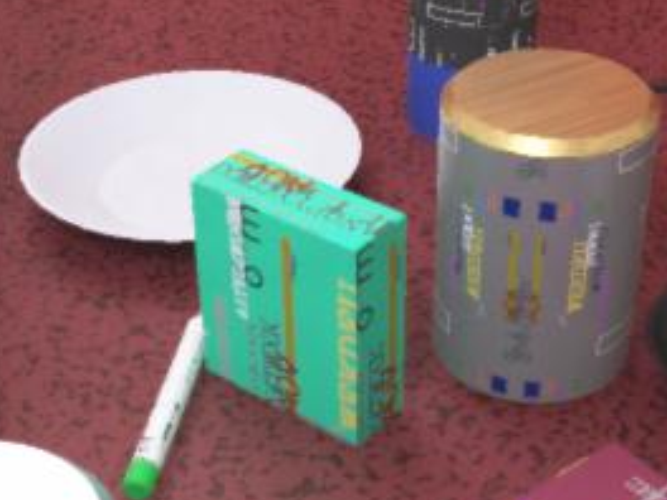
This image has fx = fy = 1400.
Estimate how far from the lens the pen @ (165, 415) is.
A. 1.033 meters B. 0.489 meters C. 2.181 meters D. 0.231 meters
B
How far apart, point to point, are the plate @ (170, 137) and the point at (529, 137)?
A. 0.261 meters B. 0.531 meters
A
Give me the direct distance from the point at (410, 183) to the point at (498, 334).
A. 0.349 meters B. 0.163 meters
B
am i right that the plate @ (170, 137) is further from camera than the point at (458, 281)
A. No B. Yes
B
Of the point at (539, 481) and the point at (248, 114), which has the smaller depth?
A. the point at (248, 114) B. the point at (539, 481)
B
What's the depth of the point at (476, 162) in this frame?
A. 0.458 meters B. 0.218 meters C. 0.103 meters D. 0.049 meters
A
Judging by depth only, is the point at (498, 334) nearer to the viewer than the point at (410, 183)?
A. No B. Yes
B
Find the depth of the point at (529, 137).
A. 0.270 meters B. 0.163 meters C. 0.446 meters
C
